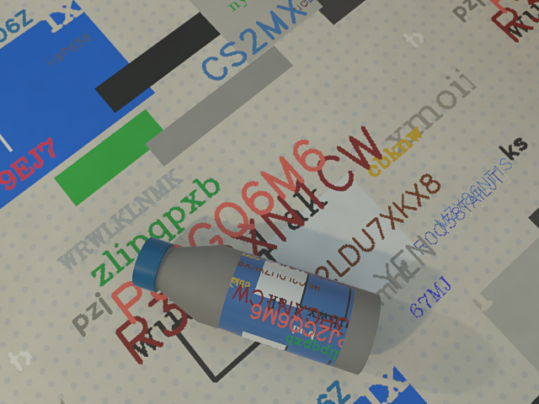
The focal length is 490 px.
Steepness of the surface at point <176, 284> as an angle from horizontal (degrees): 33
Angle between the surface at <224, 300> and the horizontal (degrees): 20
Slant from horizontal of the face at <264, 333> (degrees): 50
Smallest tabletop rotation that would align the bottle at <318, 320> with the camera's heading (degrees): 72
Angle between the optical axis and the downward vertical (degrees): 14
